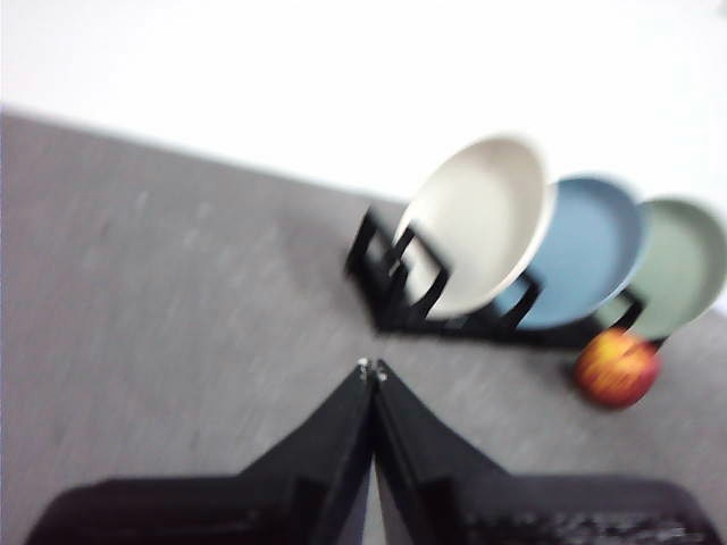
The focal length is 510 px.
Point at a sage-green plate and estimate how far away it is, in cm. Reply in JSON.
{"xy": [677, 281], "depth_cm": 64.7}
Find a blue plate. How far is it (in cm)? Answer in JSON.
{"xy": [584, 263], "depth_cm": 57.9}
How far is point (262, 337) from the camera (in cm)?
43.7
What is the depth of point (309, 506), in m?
0.063
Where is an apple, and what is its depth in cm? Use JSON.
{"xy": [617, 368], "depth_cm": 50.4}
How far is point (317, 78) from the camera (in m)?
0.751
